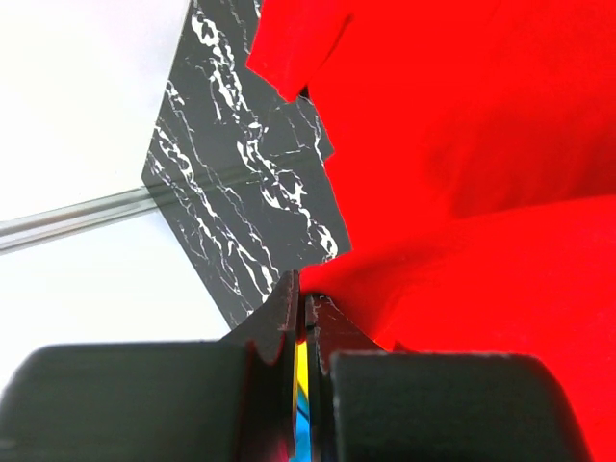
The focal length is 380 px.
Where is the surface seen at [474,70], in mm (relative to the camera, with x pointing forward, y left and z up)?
(200, -88, 88)

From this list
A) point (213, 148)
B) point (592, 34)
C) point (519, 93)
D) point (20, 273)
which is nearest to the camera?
point (592, 34)

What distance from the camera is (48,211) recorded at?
1.599 feet

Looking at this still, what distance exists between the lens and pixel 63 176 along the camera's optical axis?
1.490 feet

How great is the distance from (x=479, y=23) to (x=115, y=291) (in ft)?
1.638

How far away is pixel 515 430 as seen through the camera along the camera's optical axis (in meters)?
0.030

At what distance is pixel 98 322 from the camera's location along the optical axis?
0.471 metres

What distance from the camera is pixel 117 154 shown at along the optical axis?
1.573ft

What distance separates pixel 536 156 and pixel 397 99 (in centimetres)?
8.6

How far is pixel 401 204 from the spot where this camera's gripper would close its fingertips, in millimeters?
125

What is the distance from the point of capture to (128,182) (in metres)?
0.545

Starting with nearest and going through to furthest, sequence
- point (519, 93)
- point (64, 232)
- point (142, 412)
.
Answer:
point (142, 412), point (519, 93), point (64, 232)

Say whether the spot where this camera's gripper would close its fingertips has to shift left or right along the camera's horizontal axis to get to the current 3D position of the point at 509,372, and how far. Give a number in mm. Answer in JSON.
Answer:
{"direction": "right", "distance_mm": 20}

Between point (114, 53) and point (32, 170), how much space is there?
174 millimetres

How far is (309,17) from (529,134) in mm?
159

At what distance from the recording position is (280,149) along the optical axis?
330 millimetres

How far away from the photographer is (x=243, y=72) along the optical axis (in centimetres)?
33.1

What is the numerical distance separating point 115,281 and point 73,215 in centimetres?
10.7

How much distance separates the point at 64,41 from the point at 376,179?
0.291m

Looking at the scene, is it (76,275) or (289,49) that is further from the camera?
(76,275)

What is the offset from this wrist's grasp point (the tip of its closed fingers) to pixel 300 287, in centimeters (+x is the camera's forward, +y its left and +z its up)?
(-2.5, 0.1, 0.2)

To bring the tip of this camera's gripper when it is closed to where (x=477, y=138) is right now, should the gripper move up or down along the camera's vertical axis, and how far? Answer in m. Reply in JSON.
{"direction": "up", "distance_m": 0.073}

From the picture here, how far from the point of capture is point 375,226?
26.7 cm

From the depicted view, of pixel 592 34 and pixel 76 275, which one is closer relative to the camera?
pixel 592 34

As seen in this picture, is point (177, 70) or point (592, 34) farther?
point (177, 70)

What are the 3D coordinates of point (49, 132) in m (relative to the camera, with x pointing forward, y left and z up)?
(0.387, 0.271, 0.107)

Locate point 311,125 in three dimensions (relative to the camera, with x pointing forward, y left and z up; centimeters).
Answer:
(29.8, -0.2, 8.7)
